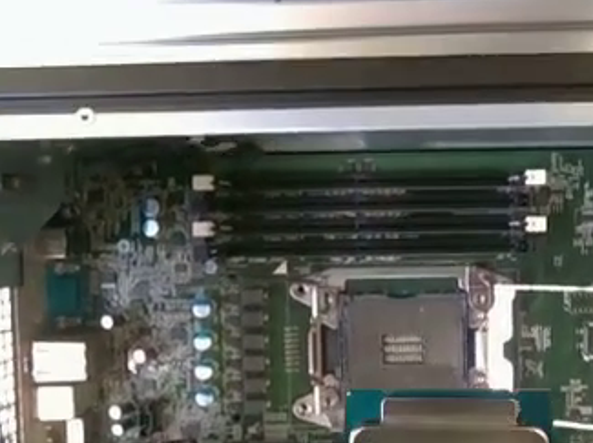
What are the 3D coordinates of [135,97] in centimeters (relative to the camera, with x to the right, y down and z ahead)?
(-4.1, -3.2, 19.4)

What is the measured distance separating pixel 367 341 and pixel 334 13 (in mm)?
184

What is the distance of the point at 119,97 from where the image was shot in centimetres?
19.4

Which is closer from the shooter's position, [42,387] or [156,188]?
[42,387]

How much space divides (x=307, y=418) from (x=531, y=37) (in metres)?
0.218

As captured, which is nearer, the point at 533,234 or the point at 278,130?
the point at 278,130

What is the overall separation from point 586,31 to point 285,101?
79mm

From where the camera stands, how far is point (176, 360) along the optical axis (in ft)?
1.137

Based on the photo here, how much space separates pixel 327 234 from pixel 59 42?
0.167 m

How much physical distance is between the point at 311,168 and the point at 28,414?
0.538 ft

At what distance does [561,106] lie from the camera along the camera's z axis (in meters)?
0.178

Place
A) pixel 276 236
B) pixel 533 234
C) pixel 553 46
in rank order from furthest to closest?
1. pixel 276 236
2. pixel 533 234
3. pixel 553 46

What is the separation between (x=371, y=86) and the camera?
18.5cm

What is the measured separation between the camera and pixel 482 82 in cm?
18.1

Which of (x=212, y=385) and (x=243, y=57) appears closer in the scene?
(x=243, y=57)

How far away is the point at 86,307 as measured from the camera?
0.349m

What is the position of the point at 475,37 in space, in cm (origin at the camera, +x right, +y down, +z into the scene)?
(4.6, -4.7, 18.1)

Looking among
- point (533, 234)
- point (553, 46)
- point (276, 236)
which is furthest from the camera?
point (276, 236)

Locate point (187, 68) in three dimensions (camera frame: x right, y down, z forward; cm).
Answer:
(-2.7, -3.9, 19.1)

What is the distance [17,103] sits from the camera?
0.650ft

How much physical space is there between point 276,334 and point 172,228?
0.227 feet

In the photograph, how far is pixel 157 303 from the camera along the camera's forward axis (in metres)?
0.348

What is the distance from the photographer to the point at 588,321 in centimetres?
32.0
